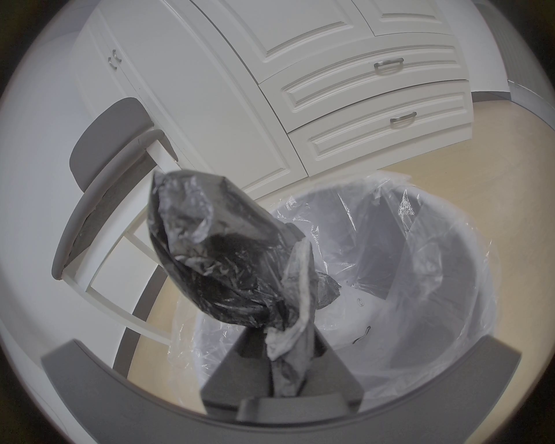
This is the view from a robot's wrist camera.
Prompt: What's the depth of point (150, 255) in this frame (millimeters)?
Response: 500

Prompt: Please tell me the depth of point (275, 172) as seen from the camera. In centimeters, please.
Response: 56.9

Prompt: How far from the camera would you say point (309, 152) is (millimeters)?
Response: 495

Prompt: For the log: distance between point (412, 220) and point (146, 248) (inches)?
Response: 30.2

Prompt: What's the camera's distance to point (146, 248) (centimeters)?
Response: 49.1

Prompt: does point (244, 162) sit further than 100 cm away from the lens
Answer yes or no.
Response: No.

